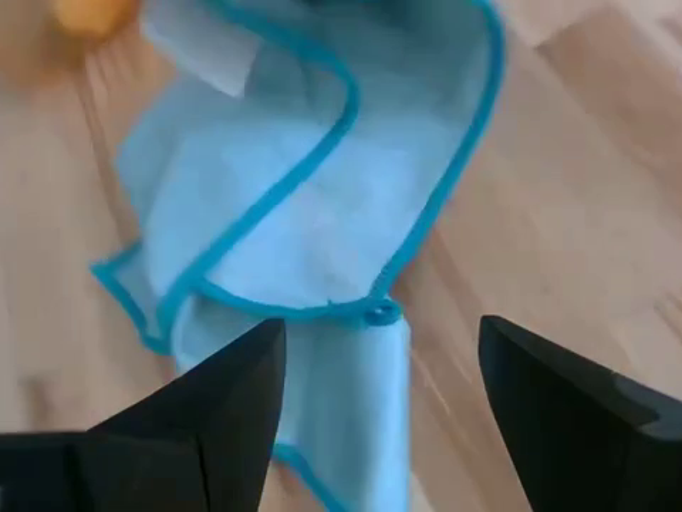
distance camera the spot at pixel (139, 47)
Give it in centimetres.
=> 29.9 centimetres
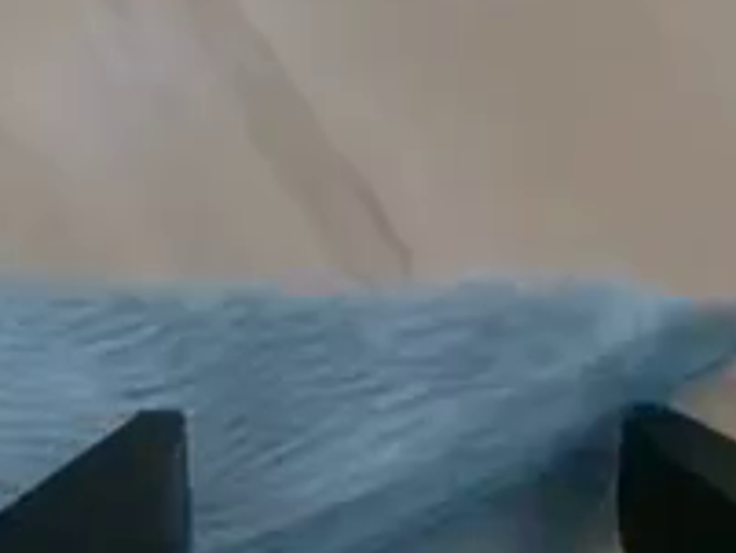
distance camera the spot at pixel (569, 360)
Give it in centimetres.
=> 12.1 centimetres
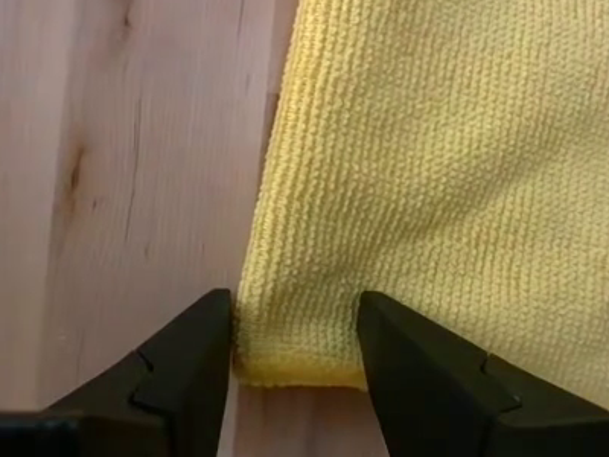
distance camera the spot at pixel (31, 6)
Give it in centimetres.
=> 9.3 centimetres
